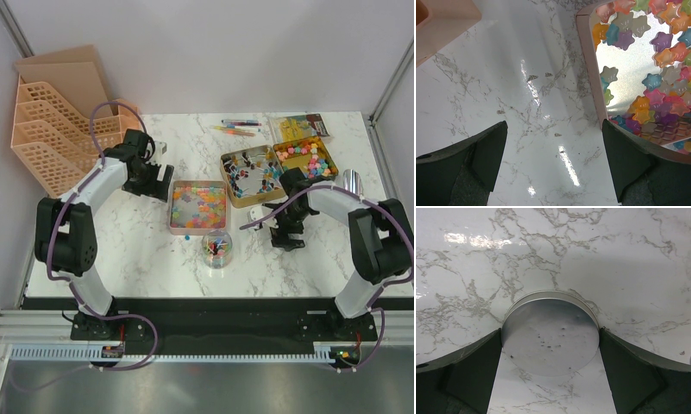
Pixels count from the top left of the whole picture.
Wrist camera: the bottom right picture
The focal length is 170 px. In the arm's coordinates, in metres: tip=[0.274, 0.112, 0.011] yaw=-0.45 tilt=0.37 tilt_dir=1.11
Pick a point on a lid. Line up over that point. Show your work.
Lid: at (550, 337)
Going straight down, the gripper lands at: (550, 334)
Offset right in the image ≈ -0.001 m
Offset up in the image ≈ 0.004 m
Image right, in the arm's axes = (cos(yaw), sin(yaw)) = (cos(-0.45), sin(-0.45)) = (0.900, -0.435)
Image up, in the arm's axes = (-sin(yaw), cos(yaw)) = (0.435, 0.900)
Move = offset right × image right + offset up × image up = -0.001 × (0.900, -0.435) + 0.004 × (0.435, 0.900) = (0.001, 0.004) m
Target = tip + move = (0.274, 0.112) + (0.001, 0.004) = (0.275, 0.116) m
Distance to move = √(0.001² + 0.004²) = 0.004 m
Lined up before the move (within 0.02 m)? 0.004 < 0.02, so yes
